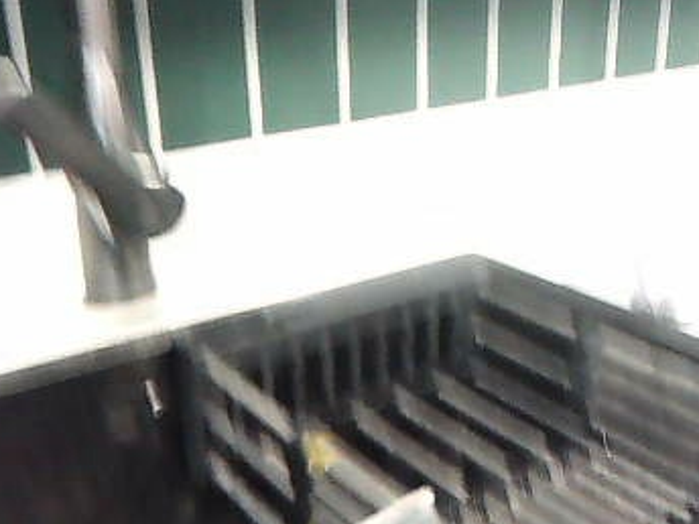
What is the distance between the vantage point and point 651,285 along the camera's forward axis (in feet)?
1.89

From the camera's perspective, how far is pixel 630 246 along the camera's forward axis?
647 mm

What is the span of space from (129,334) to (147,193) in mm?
92

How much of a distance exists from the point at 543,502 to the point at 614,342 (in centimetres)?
9.9

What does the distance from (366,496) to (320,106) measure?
379 millimetres

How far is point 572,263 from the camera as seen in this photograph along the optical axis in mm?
617

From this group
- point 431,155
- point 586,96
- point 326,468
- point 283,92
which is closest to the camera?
point 326,468

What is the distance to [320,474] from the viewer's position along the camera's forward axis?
1.321 feet

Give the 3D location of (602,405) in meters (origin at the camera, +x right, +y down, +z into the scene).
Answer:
(0.143, 0.081, 0.513)

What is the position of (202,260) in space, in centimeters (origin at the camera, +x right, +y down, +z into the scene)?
(-10.0, -0.1, 63.6)

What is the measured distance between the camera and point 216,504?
54.0cm

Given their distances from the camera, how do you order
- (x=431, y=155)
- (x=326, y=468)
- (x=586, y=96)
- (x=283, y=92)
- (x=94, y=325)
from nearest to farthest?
(x=326, y=468) < (x=94, y=325) < (x=283, y=92) < (x=431, y=155) < (x=586, y=96)

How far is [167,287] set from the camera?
0.59 metres

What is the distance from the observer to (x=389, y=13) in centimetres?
70.4

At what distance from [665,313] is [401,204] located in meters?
0.27

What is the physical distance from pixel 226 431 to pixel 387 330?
0.12 meters

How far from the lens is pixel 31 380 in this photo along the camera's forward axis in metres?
0.47

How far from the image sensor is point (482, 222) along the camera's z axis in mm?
711

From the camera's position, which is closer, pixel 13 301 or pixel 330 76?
pixel 13 301

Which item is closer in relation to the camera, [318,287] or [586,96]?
[318,287]

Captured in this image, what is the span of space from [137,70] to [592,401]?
351 mm

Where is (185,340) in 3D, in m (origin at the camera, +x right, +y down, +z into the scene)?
(-0.087, 0.042, 0.501)
